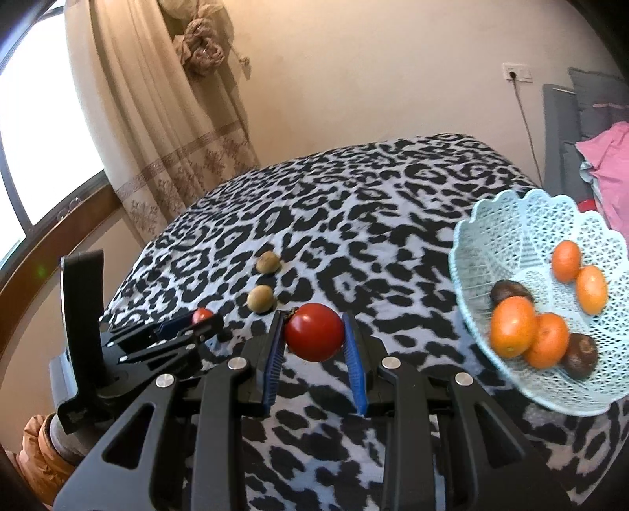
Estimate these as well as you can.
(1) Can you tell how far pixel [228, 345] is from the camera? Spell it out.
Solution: Twenty-two centimetres.
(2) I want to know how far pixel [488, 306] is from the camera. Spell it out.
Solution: Fifteen centimetres.
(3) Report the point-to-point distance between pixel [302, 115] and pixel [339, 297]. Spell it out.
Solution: One hundred twenty centimetres.
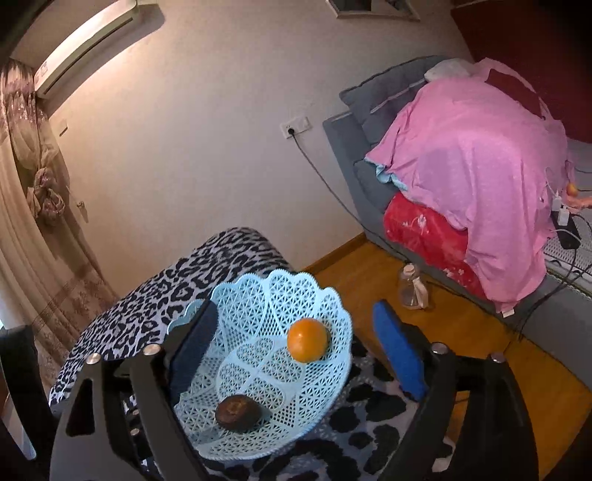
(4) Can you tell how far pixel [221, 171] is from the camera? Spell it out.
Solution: One hundred eighteen centimetres.
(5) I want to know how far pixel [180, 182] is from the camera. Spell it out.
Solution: One hundred thirteen centimetres.
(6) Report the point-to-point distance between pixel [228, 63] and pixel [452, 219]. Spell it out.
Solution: One hundred forty-one centimetres.
